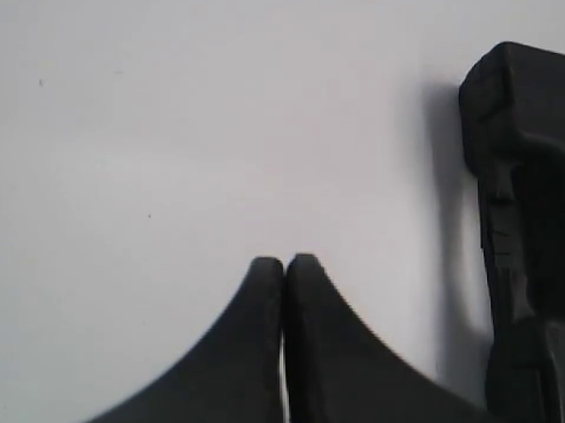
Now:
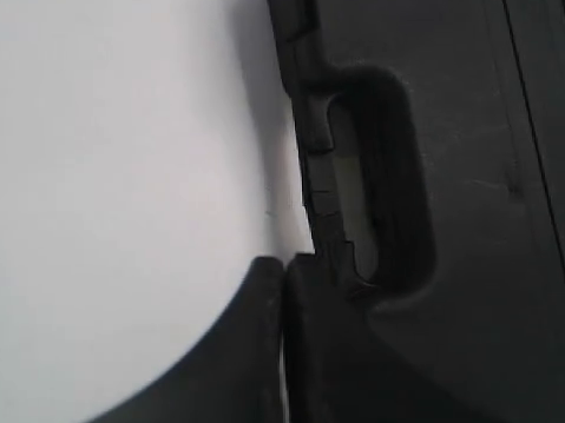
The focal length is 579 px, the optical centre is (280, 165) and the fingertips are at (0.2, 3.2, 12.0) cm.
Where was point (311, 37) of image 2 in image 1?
[506, 112]
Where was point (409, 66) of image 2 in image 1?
out of view
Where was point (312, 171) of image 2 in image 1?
[494, 217]
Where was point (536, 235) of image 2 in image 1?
out of view
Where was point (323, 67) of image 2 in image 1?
[514, 135]
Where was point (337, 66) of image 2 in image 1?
[527, 135]
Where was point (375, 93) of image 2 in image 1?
[552, 167]
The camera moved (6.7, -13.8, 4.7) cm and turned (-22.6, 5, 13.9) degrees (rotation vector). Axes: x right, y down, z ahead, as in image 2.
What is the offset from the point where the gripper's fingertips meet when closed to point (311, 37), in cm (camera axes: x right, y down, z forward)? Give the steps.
Match in image 1: (506, 112)
Lens distortion: small
With the camera's turn undone = (506, 112) rotated by (22.6, -5, -13.9) degrees = (426, -189)
Parallax in y = -189 - 37 = -226 px
Pixels from centre = -189 - 165 = -354 px
Depth = (focal length × move down - pixels from centre × move ahead) / parallax = (579 × (-13.8) - (-354) × 4.7) / (-226) = (-7990.2 - (-1663.8)) / (-226) = -6326.4 / (-226) = 28.0 cm
Right of the camera = (x - centre x) × depth / focal length = (311 - 280) × 28.0 / 579 = 1.5 cm
Down from the camera = (y - centre y) × depth / focal length = (37 - 165) × 28.0 / 579 = -6.2 cm
Offset = (right, down, depth) - fingertips = (1.5, -6.2, 28.0) - (0.2, 3.2, 12.0) = (1.3, -9.4, 16.0) cm
Is that point where the fingertips would close? no
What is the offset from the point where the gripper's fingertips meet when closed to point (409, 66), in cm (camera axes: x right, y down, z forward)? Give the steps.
Match in image 1: out of view, so can't triangulate
Estimated depth ≈ 28.5 cm
Right of the camera = (x - centre x) × depth / focal length = (409 - 280) × 28.5 / 579 = 6.3 cm
Down from the camera = (y - centre y) × depth / focal length = (66 - 165) × 28.5 / 579 = -4.9 cm
Offset = (right, down, depth) - fingertips = (6.3, -4.9, 28.5) - (0.2, 3.2, 12.0) = (6.1, -8.1, 16.5) cm
Is that point where the fingertips would close? no
